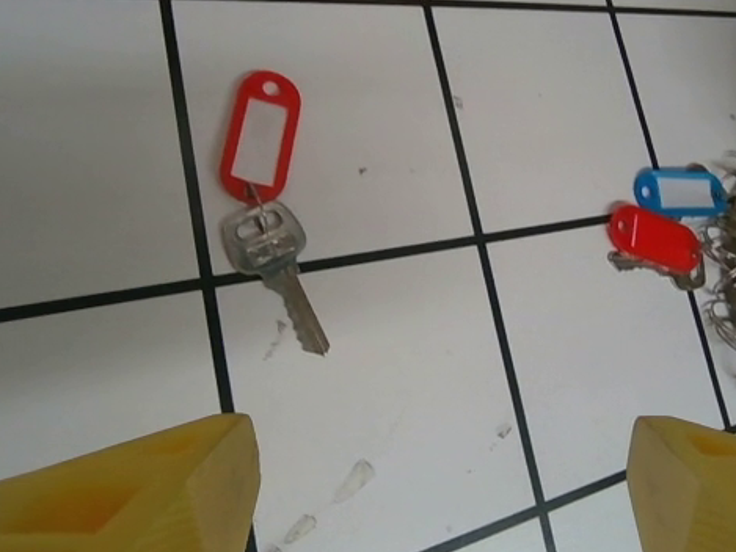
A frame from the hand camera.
If the blue-tagged key seen at (677, 192) were pushed sideways until it fit snugly against the small red-tagged key seen at (269, 101), which way would it travel in the photo, right or left?
Left.
Seen from the reverse side of a transparent slide of this photo, which side of the blue-tagged key seen at (677, 192) is the small red-tagged key seen at (269, 101) on: left or right?
Right.
If the picture were flipped upside down, would the small red-tagged key seen at (269, 101) be above the blue-tagged key seen at (677, 192)?
No.
